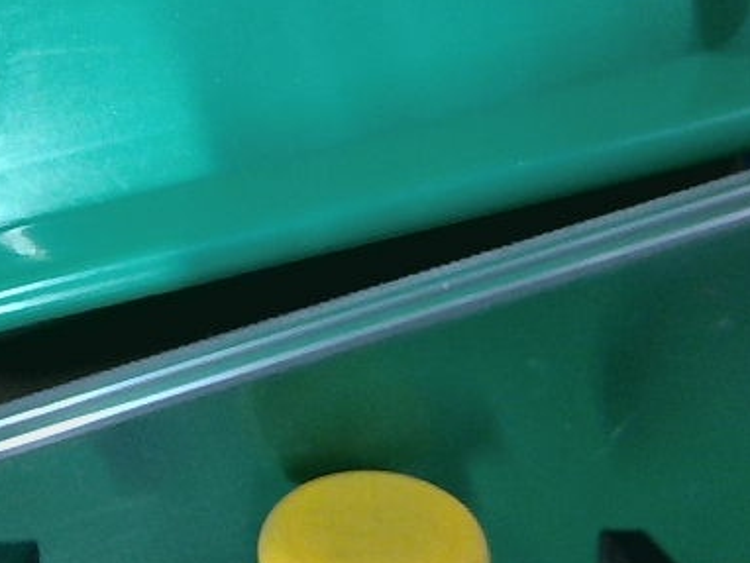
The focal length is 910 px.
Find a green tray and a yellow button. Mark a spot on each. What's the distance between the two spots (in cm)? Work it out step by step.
Green tray: pixel (105, 30), depth ≈ 22.1 cm
Yellow button: pixel (379, 556), depth ≈ 16.4 cm
Difference across the image ≈ 12.2 cm
Depth difference = 22.1 − 16.4 = 5.7 cm
Distance = √(difference across the image² + depth difference²) = √(12.2² + 5.7²) = 13.5 cm
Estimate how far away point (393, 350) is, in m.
0.17
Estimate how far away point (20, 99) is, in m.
0.22
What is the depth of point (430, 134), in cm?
22.2
